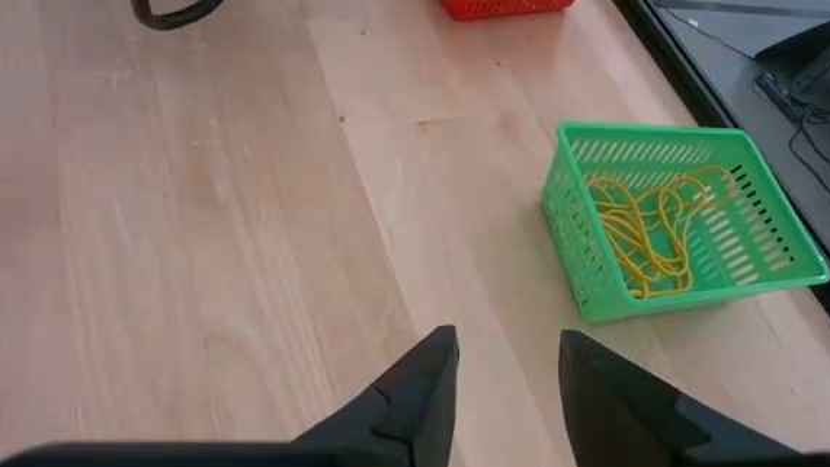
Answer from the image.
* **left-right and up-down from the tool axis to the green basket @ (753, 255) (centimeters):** right 17.7, then down 4.7
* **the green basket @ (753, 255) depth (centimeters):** 30.8
